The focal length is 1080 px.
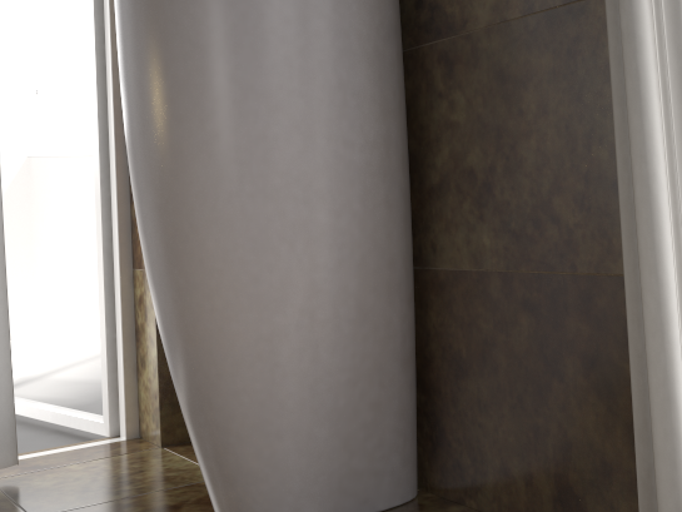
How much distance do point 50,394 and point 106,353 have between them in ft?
1.18

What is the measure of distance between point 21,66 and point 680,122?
6.74 ft

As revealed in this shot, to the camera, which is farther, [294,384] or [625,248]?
[294,384]

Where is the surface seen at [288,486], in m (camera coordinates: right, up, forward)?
(-0.07, -0.32, 1.64)

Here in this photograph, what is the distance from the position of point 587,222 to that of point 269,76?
483mm

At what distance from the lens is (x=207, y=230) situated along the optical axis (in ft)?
5.11

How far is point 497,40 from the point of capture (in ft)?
5.05

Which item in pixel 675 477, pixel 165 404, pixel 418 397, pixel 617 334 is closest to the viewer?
pixel 675 477

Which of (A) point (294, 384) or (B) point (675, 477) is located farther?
(A) point (294, 384)

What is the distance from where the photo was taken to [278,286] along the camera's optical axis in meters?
1.56

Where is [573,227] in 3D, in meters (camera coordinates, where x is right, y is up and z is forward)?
(0.31, 0.04, 1.44)

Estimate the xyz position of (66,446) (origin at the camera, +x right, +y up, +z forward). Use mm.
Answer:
(-577, -391, 2442)

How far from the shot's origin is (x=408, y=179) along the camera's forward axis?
1706mm

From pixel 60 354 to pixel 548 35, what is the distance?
167cm

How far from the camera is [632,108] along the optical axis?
4.05ft

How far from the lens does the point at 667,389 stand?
1.24 m

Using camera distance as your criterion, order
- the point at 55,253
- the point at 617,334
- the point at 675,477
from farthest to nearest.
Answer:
the point at 55,253 > the point at 617,334 > the point at 675,477

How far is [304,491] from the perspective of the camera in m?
1.65

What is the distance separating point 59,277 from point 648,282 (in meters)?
1.78

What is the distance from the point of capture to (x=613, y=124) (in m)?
1.27

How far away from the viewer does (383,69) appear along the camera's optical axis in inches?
63.5

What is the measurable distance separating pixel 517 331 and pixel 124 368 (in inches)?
44.6
